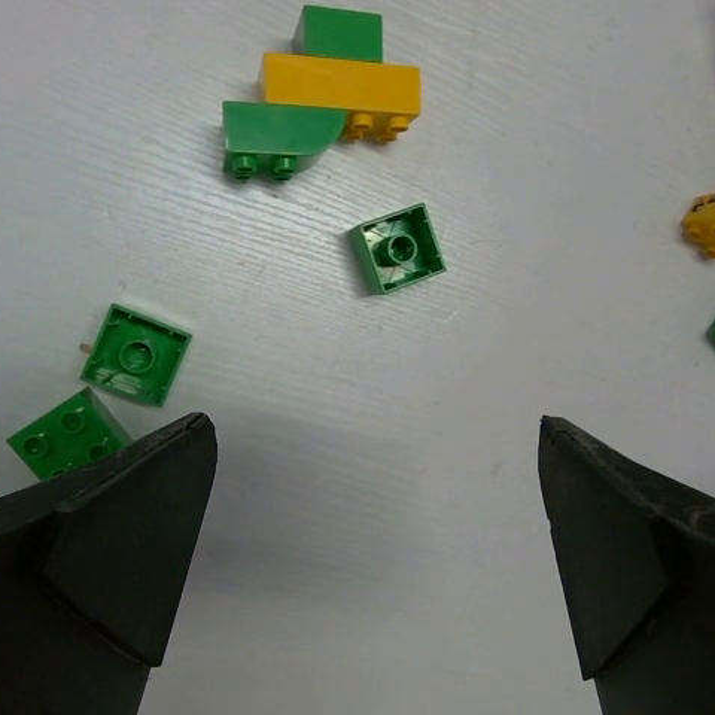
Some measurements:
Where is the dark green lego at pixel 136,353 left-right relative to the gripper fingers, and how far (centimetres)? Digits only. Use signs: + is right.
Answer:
-9.9
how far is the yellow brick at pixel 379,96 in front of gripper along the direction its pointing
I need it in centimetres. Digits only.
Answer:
15.1
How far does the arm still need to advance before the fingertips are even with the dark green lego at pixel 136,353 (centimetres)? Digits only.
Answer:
6.9
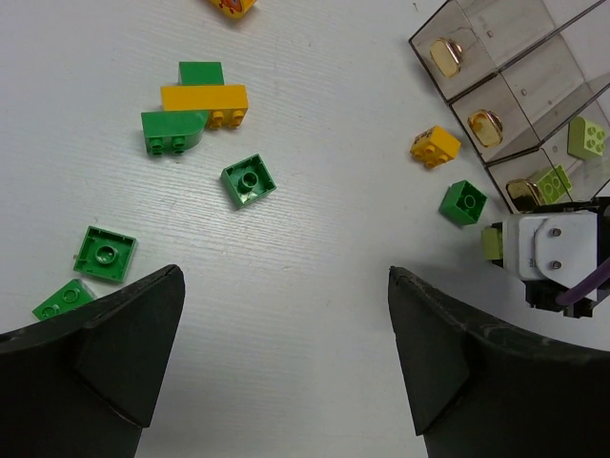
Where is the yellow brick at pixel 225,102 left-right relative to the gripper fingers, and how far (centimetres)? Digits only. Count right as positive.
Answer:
-5.1
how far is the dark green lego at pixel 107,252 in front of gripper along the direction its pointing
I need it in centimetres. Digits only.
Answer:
7.5
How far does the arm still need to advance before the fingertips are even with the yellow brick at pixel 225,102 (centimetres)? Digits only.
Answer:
17.5
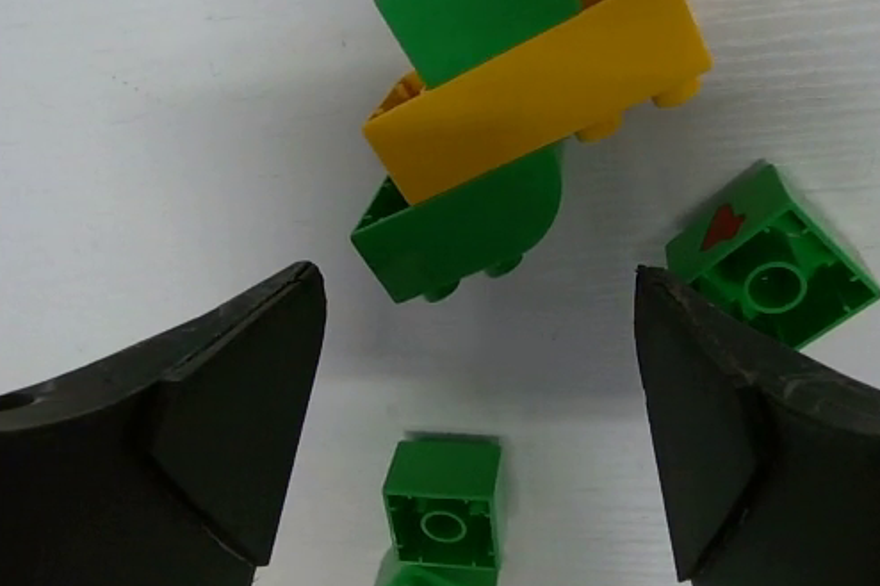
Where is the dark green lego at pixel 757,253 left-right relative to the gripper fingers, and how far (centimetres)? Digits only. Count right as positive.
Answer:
6.1
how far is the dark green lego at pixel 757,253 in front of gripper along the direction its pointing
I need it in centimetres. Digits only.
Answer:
0.6
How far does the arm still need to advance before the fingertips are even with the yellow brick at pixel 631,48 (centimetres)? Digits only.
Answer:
1.5
